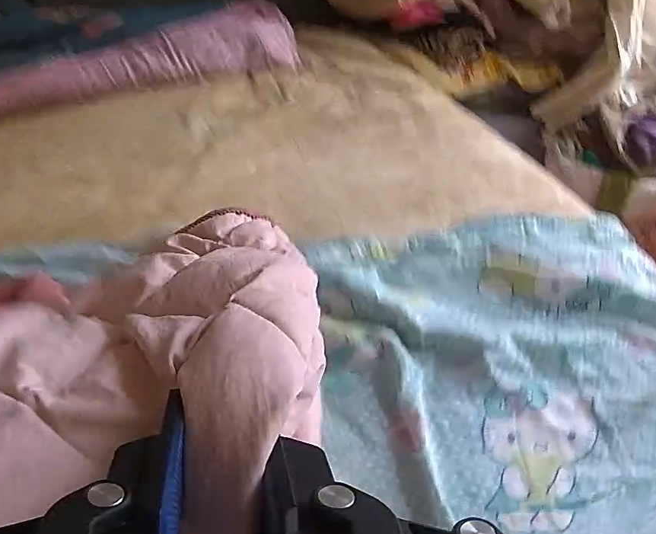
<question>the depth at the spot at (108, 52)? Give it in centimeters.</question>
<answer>91.7</answer>
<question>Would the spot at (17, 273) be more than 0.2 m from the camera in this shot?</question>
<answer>Yes.</answer>
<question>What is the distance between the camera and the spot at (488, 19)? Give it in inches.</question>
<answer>50.6</answer>
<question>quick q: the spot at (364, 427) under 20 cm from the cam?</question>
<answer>No.</answer>
